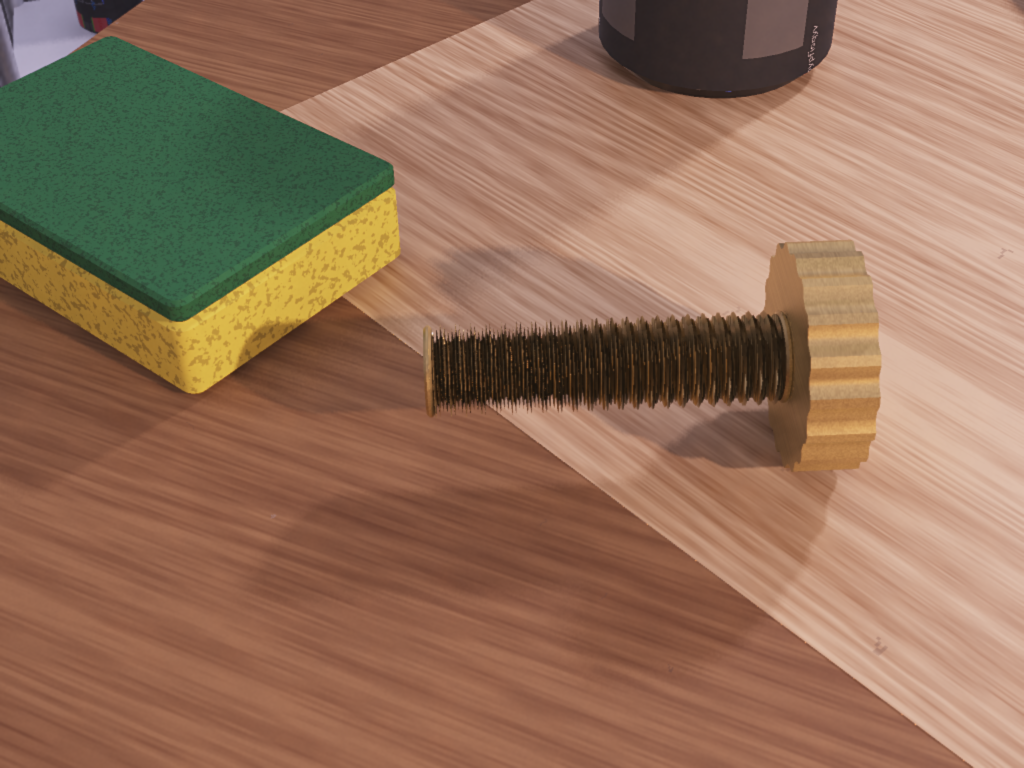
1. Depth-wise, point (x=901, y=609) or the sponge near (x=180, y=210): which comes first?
point (x=901, y=609)
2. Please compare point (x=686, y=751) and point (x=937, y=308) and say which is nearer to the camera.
point (x=686, y=751)
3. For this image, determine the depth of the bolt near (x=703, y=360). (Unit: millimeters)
298
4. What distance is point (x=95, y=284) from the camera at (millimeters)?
333
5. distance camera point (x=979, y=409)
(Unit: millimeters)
326
